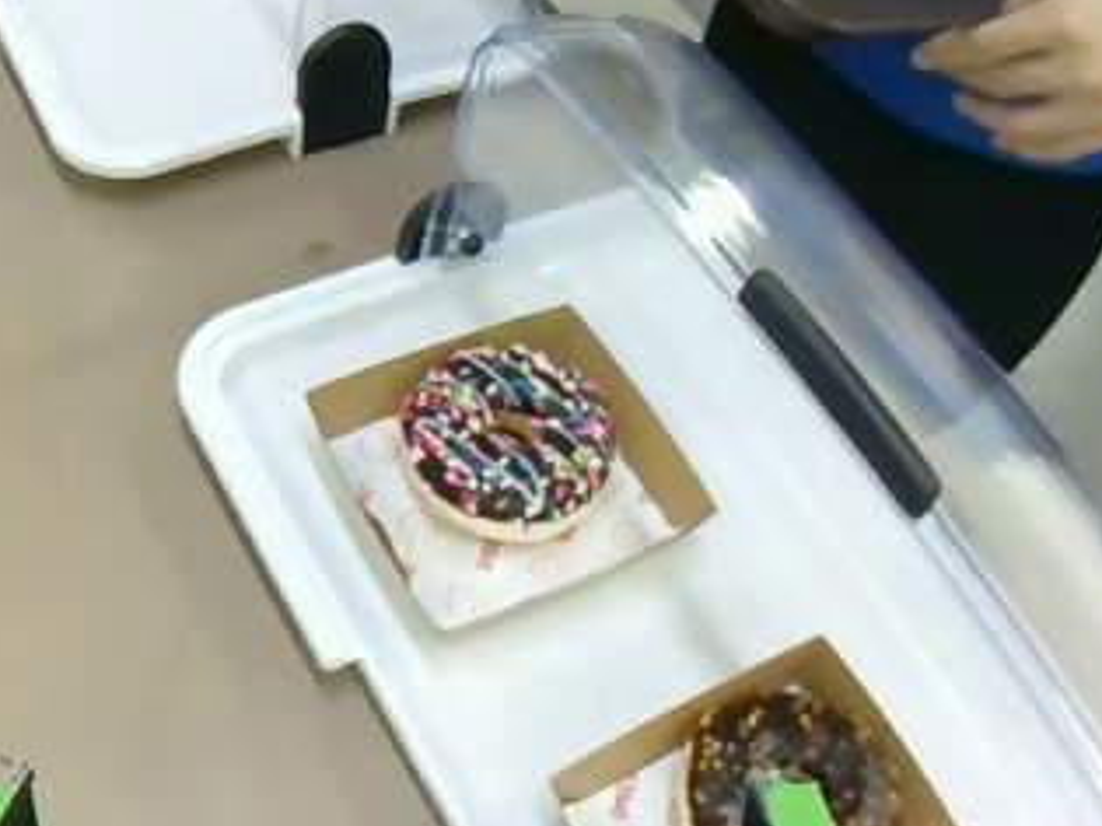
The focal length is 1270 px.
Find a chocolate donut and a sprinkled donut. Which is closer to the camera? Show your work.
Chocolate donut: at (788, 733), depth ≈ 48.1 cm
Sprinkled donut: at (509, 435), depth ≈ 53.9 cm
Comparison: 48.1 < 53.9
Closer: chocolate donut
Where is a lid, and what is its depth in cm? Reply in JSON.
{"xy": [585, 117], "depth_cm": 44.5}
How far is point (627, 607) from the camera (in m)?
0.540
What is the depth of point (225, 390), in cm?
56.6
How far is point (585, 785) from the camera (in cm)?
46.8
